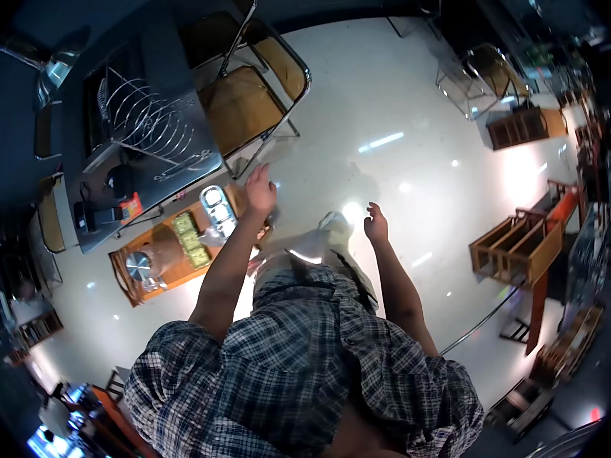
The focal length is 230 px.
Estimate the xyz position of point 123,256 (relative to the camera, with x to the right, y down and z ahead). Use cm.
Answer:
(-74.6, 12.1, 74.5)

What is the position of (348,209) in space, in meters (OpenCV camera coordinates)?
(0.265, -0.119, 1.424)

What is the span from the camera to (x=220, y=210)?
76.7 centimetres

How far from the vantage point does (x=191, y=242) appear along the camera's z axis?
76.6cm

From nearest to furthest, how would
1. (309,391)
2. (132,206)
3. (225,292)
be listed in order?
1. (309,391)
2. (225,292)
3. (132,206)

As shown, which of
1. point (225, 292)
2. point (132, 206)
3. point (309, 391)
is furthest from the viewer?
point (132, 206)

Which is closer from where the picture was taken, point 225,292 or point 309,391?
point 309,391

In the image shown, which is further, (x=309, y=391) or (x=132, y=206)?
(x=132, y=206)

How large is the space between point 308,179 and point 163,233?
0.90 meters

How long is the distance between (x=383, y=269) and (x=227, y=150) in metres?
1.14

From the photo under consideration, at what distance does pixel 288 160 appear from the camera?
1.41m

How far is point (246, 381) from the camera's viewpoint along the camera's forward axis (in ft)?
0.57

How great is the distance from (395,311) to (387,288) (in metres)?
0.07

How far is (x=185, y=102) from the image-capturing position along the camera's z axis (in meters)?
0.65

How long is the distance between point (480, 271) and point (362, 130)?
4.981 feet

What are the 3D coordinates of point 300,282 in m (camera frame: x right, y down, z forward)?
(-0.010, 0.108, 0.468)

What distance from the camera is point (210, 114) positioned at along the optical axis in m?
1.26

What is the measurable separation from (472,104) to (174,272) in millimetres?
2521

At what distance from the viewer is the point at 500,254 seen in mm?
1258

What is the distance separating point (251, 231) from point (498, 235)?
5.891ft

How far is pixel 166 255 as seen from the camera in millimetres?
775

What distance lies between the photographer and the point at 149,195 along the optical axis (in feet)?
2.40
